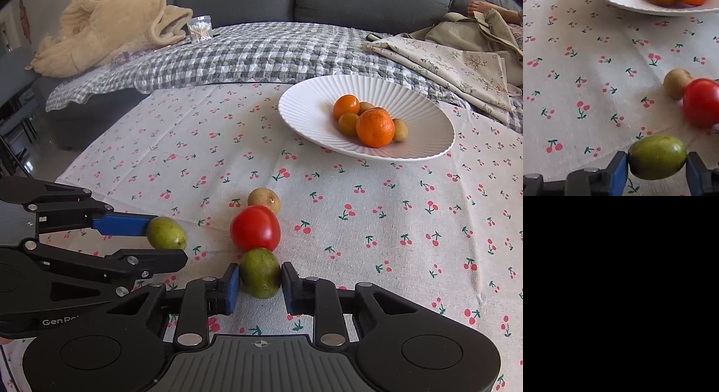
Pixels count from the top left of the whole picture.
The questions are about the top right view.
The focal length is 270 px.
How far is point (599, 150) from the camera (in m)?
0.197
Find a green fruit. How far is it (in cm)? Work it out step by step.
Location: (657, 157)
Endpoints: (656, 135), (660, 179)
Size in the image = sqrt((660 - 656)**2 + (179 - 135)**2) = 44 px
Actual size ~ 2.4 cm
Distance = focal length * actual size / size in the image = 270 * 2.4 / 44 = 14.7 cm
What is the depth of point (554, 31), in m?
0.302
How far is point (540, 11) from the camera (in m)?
0.335
